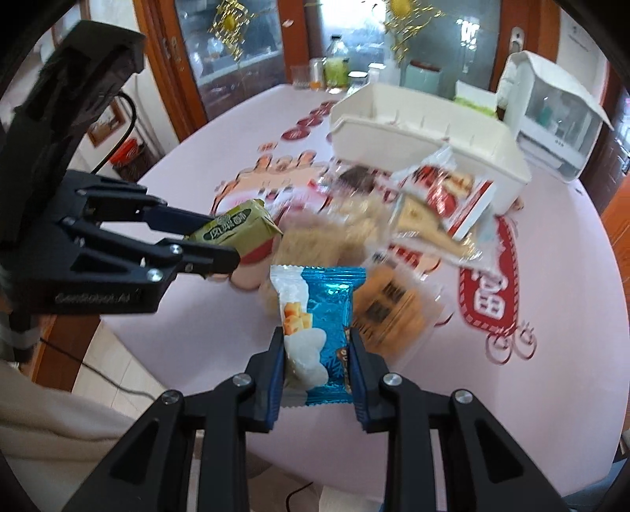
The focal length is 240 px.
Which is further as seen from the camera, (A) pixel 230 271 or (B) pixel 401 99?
(B) pixel 401 99

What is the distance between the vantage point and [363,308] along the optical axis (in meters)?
0.185

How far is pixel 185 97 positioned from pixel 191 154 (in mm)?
885

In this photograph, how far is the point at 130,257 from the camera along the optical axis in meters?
0.079

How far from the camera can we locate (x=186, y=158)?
43.1 cm

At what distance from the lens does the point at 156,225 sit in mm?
132

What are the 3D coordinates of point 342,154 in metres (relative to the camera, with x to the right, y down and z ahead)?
(0.043, -0.183, 0.348)

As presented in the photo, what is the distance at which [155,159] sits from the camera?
1.207 m

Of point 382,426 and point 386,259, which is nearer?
point 382,426

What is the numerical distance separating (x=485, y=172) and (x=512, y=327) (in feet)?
0.651

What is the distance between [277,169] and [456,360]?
363 mm

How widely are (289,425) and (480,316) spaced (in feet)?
0.727

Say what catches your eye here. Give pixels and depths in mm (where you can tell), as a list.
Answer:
- pink tablecloth (551, 275)
- white bin (433, 130): 418 mm
- white appliance (551, 117)

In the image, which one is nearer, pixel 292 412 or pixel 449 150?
pixel 292 412

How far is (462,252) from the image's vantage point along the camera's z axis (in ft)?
0.766

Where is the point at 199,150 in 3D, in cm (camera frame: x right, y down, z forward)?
(-25.7, -26.8, 44.2)

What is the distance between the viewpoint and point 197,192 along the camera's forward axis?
354 millimetres

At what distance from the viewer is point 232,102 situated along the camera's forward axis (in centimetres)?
134.0
